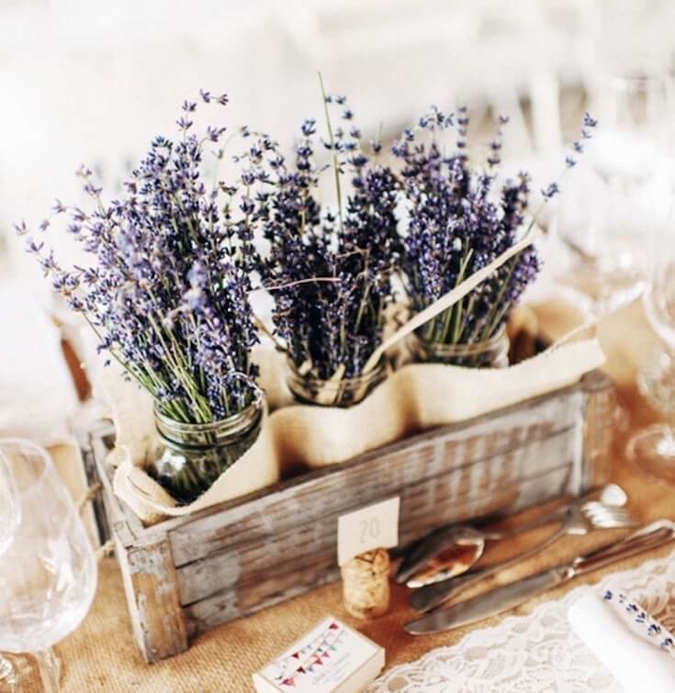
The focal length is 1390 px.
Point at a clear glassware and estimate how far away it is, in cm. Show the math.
Location: (201, 451)
Opposite edges: (154, 478), (261, 415)
Apparent span = sqrt((261 - 154)**2 + (478 - 415)**2) = 124 px
Real span ~ 7.3 cm
Distance = focal length * real span / apparent span = 1390 * 7.3 / 124 = 81.8 cm
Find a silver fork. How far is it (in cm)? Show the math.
Location: (568, 526)
Opposite edges: (412, 605), (624, 508)
Apparent span = sqrt((624 - 412)**2 + (605 - 508)**2) = 233 px
Real span ~ 15.3 cm
Distance = focal length * real span / apparent span = 1390 * 15.3 / 233 = 91.3 cm
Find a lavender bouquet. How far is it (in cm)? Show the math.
Location: (172, 287)
Opposite edges: (152, 141), (196, 494)
Apparent span = sqrt((196 - 152)**2 + (494 - 141)**2) = 356 px
Real span ~ 19.7 cm
Distance = focal length * real span / apparent span = 1390 * 19.7 / 356 = 76.9 cm
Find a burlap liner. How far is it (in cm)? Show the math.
Location: (350, 424)
Opposite edges: (115, 479), (592, 340)
Apparent span = sqrt((592 - 115)**2 + (479 - 340)**2) = 497 px
Real span ~ 30.6 cm
Distance = focal length * real span / apparent span = 1390 * 30.6 / 497 = 85.6 cm
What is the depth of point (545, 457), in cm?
92.8
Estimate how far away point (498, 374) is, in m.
0.880
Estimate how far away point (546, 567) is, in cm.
89.1
